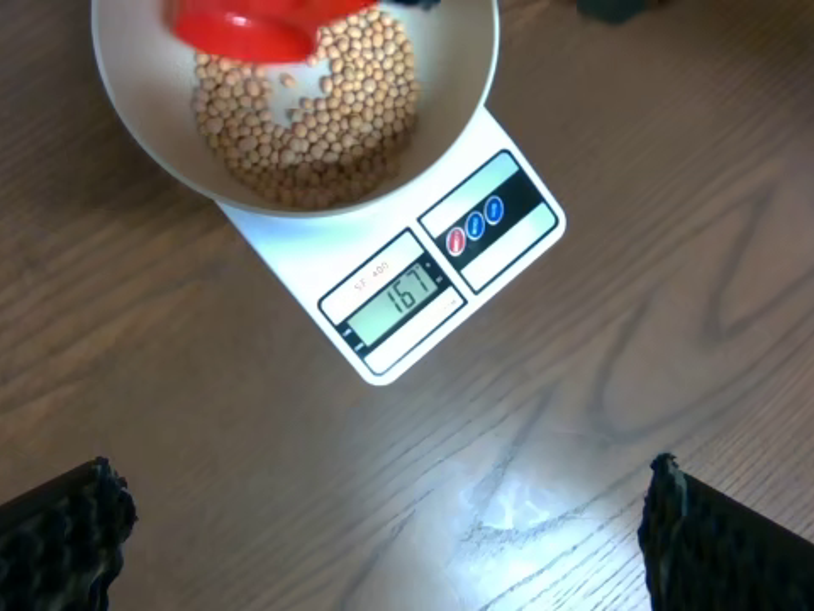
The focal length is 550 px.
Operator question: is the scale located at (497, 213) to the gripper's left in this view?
No

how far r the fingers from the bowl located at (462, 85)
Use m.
roughly 0.210 metres

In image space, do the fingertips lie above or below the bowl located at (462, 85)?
In the photo, the fingertips are below the bowl located at (462, 85).

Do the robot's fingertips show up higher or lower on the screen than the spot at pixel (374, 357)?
The robot's fingertips are lower in the shot.

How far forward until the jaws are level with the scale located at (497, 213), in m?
Roughly 0.238 metres ahead of the tips.

